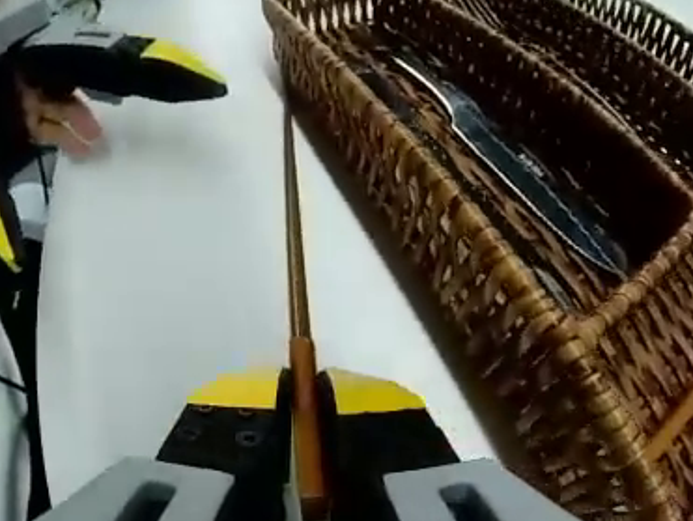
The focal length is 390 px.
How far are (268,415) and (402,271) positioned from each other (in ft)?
0.270

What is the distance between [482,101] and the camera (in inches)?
7.41

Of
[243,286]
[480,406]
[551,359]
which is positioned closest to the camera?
[551,359]

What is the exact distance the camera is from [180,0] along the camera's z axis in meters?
0.354

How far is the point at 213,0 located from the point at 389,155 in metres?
0.347

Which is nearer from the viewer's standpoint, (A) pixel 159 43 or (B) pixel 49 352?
(B) pixel 49 352

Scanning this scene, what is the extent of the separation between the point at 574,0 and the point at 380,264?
0.285 metres

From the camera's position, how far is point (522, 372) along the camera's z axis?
0.096m

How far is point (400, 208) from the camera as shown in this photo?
13.7 centimetres

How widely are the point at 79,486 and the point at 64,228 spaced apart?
0.136 metres

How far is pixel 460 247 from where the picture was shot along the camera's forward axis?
0.350ft

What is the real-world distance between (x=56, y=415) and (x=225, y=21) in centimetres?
33.1

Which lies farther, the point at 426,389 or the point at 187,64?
the point at 187,64

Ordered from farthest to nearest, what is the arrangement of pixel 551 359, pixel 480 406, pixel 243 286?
pixel 243 286, pixel 480 406, pixel 551 359

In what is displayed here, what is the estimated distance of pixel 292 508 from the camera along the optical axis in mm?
107

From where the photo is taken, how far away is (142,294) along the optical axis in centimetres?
15.1

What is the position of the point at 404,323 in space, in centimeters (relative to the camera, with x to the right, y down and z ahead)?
(2.1, 2.3, 13.9)

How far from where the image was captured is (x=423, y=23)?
20.3 cm

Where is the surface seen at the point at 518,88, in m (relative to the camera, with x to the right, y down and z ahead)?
(0.083, -0.076, 0.160)

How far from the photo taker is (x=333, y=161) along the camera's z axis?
0.184 meters

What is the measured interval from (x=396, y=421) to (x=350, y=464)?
18 millimetres

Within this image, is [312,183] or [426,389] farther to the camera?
[312,183]

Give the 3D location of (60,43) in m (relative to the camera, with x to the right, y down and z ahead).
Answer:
(-0.148, -0.109, 0.143)
